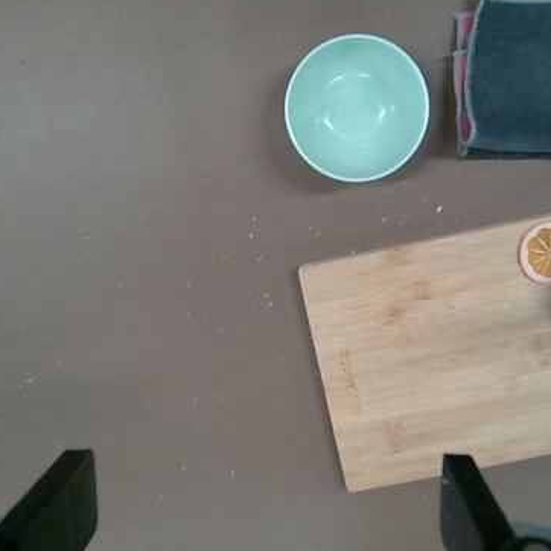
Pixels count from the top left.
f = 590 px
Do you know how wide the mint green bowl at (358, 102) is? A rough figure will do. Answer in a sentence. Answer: The real width of the mint green bowl at (358, 102) is roughly 119 mm.
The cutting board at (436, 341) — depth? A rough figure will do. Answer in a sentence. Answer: The distance from the camera to the cutting board at (436, 341) is 562 mm.
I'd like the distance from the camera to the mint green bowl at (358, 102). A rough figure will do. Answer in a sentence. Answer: The distance between the camera and the mint green bowl at (358, 102) comes out to 524 mm.
